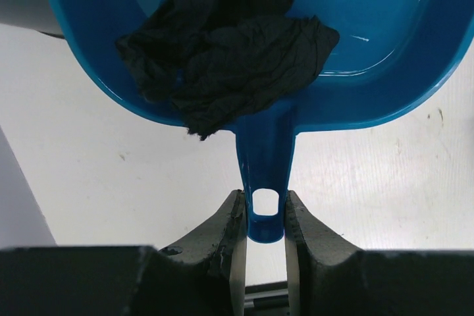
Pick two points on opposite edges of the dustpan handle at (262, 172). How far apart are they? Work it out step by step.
Real span: about 1.9 cm
Endpoints: (241, 173), (289, 172)
Span in the image = sqrt((289 - 241)^2 + (173 - 172)^2) = 48 px
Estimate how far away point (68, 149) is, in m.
0.415
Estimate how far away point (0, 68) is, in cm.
38.2
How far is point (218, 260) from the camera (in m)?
0.066
